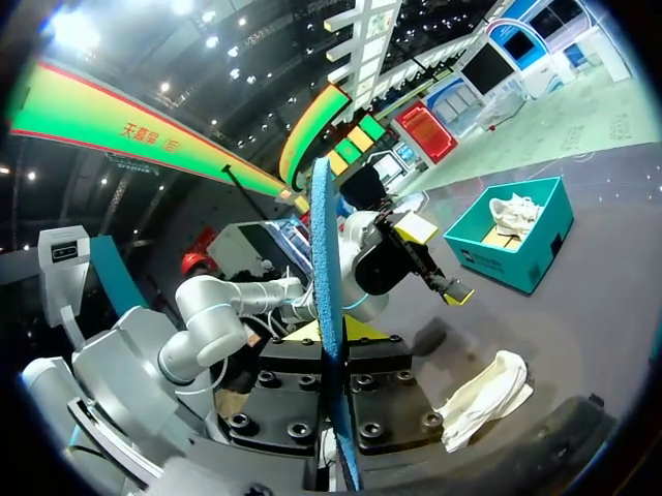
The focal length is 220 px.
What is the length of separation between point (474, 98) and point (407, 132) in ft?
10.381

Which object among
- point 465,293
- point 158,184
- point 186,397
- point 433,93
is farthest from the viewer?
point 433,93

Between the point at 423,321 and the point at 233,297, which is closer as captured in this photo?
the point at 233,297

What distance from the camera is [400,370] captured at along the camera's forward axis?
0.254ft

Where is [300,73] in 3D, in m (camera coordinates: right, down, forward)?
(-1.110, -5.171, 5.447)

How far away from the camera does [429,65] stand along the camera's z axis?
648.0cm

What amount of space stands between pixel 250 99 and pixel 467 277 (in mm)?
6875

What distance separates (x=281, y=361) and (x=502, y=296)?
60.1cm

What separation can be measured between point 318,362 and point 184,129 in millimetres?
6397

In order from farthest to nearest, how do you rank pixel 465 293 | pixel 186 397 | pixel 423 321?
pixel 423 321 > pixel 186 397 > pixel 465 293

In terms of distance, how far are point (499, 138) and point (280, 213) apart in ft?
24.726

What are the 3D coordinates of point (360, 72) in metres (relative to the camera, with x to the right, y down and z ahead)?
(0.913, -6.104, 6.408)

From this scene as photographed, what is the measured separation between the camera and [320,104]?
22.030 ft

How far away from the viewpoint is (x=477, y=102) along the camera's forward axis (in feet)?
18.316

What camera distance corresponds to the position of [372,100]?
773.5 centimetres

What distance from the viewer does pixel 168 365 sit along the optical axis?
1.147 feet

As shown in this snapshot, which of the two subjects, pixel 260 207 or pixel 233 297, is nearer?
pixel 233 297

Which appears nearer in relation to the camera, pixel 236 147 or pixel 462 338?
pixel 462 338

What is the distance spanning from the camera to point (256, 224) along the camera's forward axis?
6.167 m

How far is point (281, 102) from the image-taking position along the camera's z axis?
6.083 m

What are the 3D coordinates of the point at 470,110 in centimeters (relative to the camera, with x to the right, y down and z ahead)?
(480.4, -457.5, 577.7)

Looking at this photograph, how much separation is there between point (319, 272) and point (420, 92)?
995.5 centimetres

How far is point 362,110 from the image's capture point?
309.05 inches
